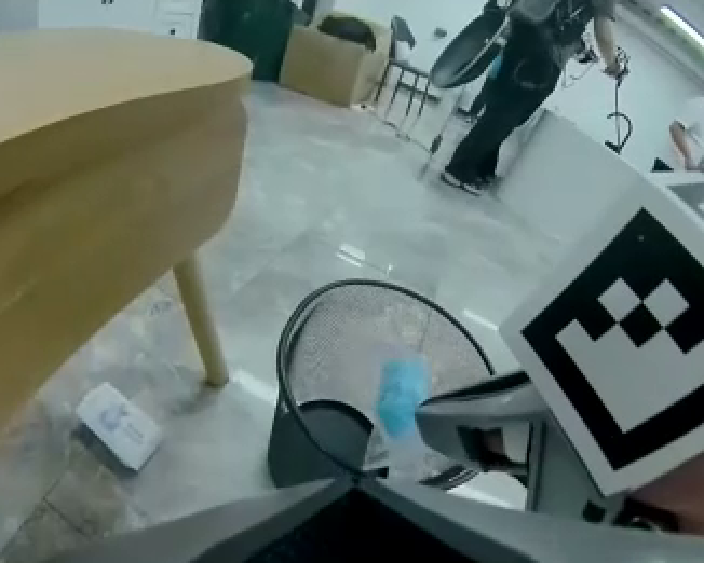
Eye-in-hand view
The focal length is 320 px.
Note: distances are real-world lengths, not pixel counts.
Operator: how far apart pixel (68, 423) and pixel (597, 352)
No need to be exact. Reply in plain English.
Robot: Looks like 58 centimeters.
Operator: Give the depth of pixel (646, 346) relative to the camera. No need to be exact. Reply in plain English.
Robot: I'd say 6 centimeters.
Operator: Pixel (68, 423) — depth? No need to be exact. Reply in plain English.
Robot: 35 centimeters.
Operator: Is it the case that pixel (115, 184) is closer to the camera than pixel (523, 210)?
Robot: Yes.
Operator: How far back is pixel (400, 234) relative to pixel (597, 352), as seen by the camera? No need to be exact. Reply in plain English.
Robot: It's 98 centimeters deeper.
